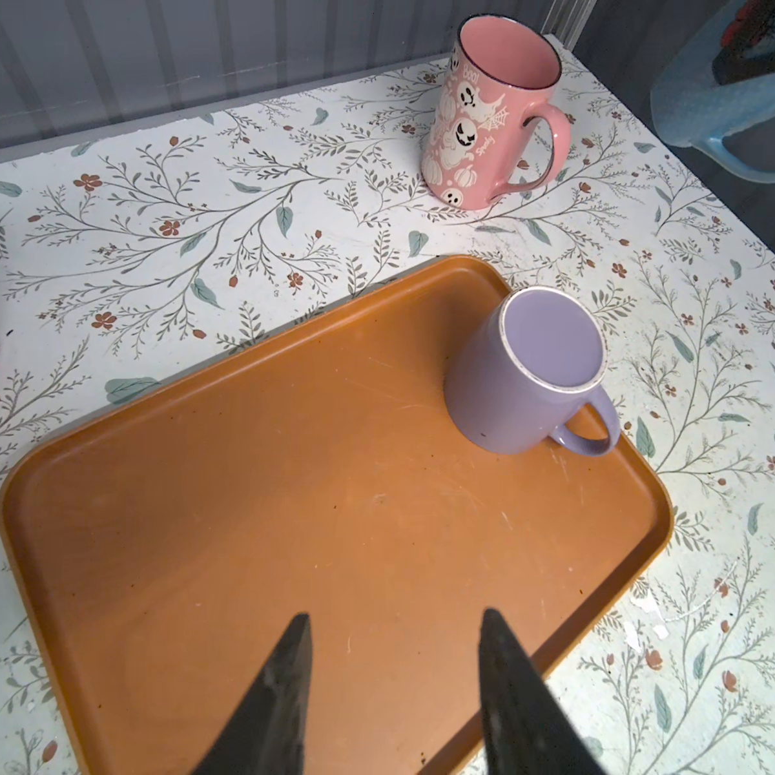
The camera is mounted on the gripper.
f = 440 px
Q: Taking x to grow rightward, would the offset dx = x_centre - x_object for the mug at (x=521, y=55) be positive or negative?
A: negative
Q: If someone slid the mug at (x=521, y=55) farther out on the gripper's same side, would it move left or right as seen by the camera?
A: right
